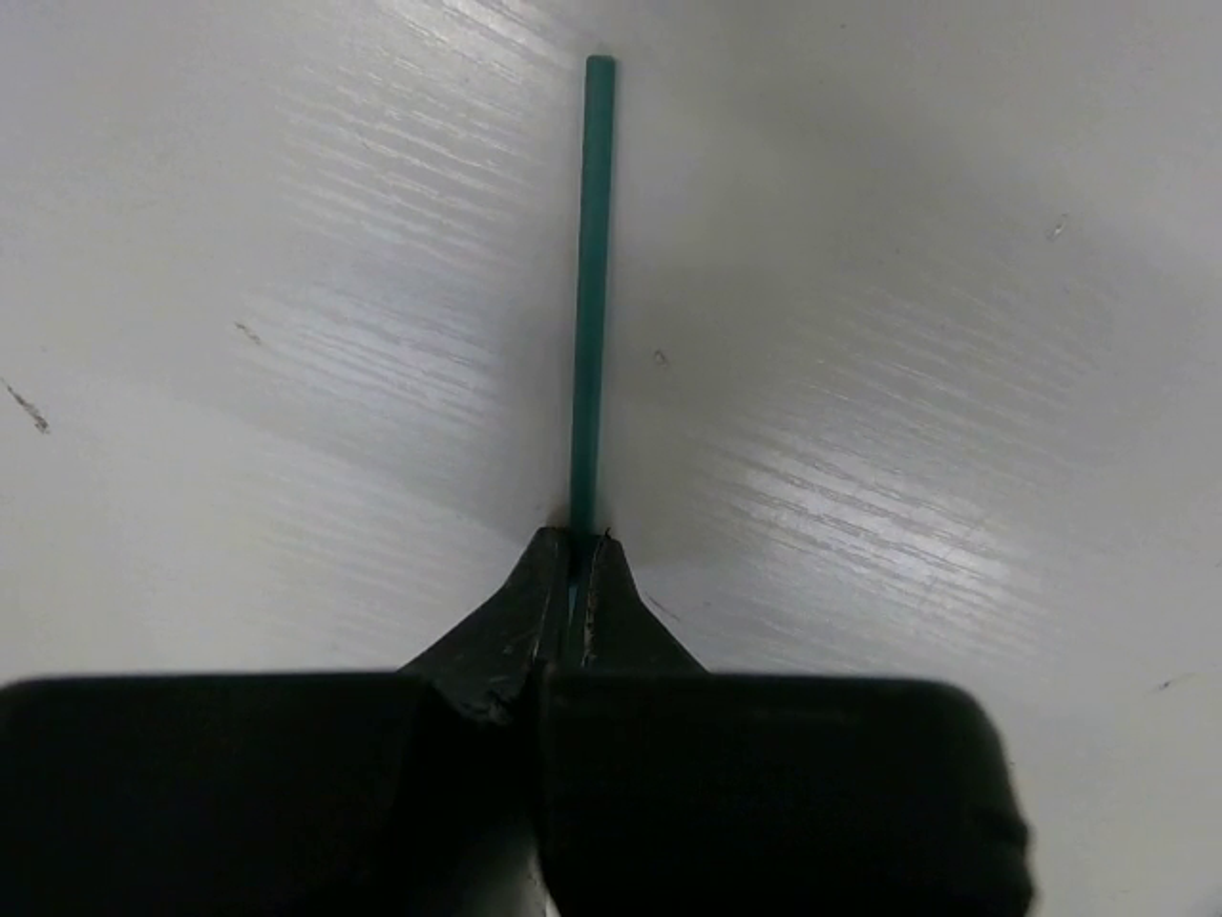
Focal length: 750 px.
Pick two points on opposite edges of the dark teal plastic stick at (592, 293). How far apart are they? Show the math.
Actual size ~ 8.2 cm
Opposite edges: (583, 534), (601, 56)
Size in the image = sqrt((601 - 583)**2 + (534 - 56)**2) = 478 px
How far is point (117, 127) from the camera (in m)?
0.111
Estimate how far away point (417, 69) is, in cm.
10.6
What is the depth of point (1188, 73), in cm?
10.3
